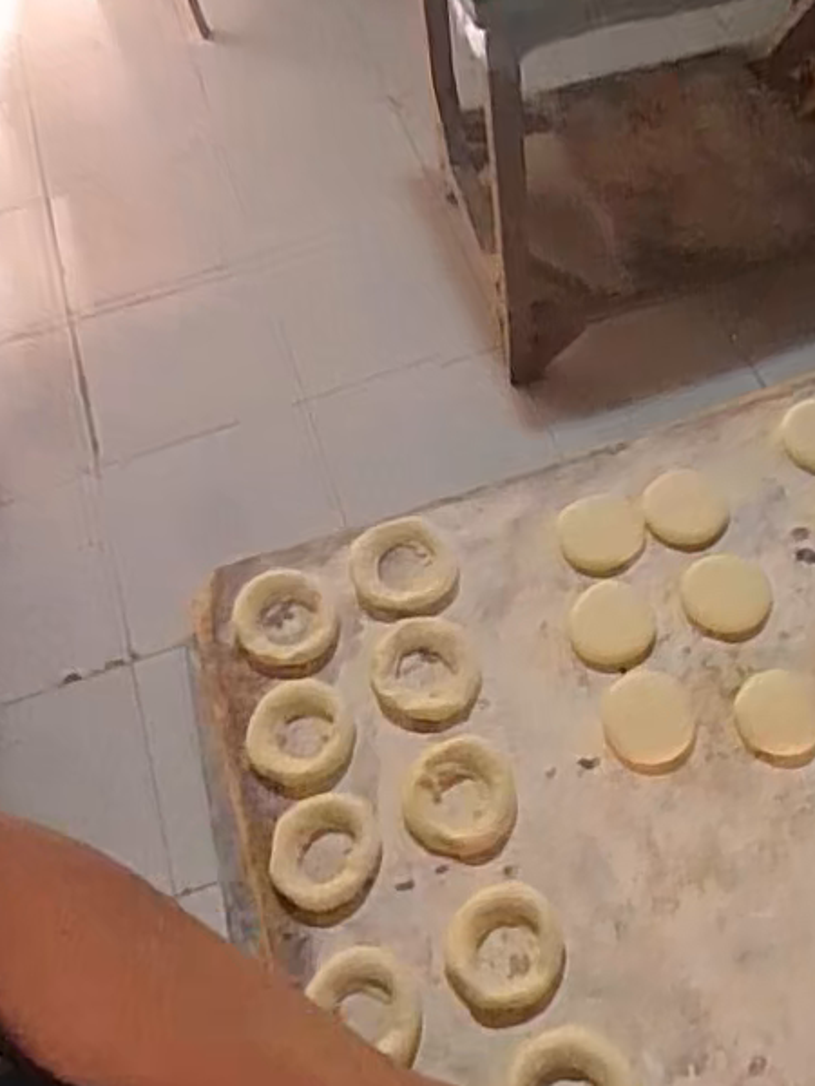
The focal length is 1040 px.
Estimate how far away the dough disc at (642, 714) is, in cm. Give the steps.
Edge pixels: (648, 668), (648, 773)
Real span ≈ 6.3 cm
Span in the image = 773 - 668 = 105 px
Distance = focal length * real span / span in the image = 1040 * 6.3 / 105 = 62.4 cm
